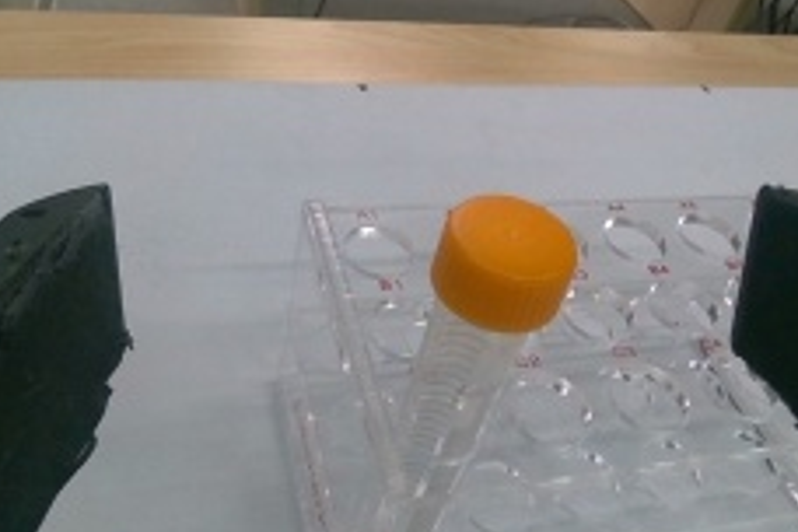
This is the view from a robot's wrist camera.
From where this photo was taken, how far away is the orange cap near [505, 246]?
0.114 m
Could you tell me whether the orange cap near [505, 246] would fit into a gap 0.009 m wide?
no
